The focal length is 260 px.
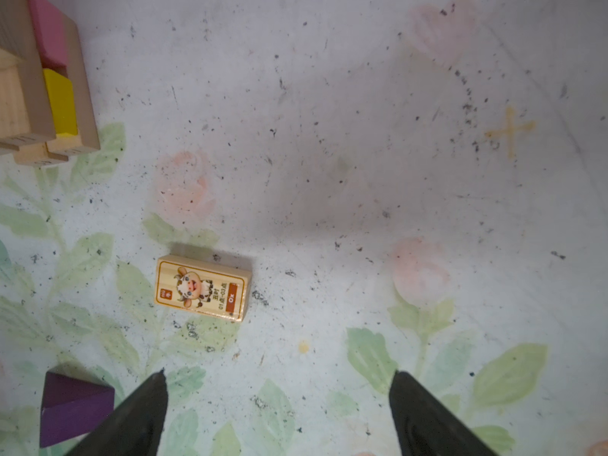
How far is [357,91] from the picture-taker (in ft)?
0.524

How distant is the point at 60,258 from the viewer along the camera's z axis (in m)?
0.168

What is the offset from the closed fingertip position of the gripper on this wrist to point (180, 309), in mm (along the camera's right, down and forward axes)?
(-69, -6, 65)

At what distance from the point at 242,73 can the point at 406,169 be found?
0.114 meters

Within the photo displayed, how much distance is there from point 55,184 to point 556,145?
12.39 inches

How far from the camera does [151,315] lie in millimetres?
171

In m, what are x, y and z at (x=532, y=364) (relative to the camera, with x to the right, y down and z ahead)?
(0.143, 0.081, 0.173)

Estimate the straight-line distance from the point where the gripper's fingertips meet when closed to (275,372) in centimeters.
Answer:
9.3

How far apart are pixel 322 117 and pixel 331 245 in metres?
0.074

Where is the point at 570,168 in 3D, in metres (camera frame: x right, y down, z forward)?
(0.150, -0.031, 0.163)

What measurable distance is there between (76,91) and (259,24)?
11.7 centimetres

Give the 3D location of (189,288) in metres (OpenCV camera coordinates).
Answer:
(-0.073, 0.036, 0.155)

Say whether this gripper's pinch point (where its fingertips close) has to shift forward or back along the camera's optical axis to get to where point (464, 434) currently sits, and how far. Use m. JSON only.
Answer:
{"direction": "back", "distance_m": 0.024}

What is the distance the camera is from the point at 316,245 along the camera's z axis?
6.57 inches

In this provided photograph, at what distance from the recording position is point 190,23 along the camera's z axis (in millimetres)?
156

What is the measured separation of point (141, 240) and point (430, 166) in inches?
7.54

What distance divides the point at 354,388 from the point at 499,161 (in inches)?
6.27

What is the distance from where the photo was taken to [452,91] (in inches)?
6.29

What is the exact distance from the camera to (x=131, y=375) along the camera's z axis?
0.574 feet

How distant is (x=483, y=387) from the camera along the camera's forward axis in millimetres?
174

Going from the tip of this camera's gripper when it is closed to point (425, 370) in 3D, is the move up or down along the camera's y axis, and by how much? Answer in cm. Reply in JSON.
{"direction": "down", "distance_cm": 3.3}

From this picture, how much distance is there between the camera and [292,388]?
175mm
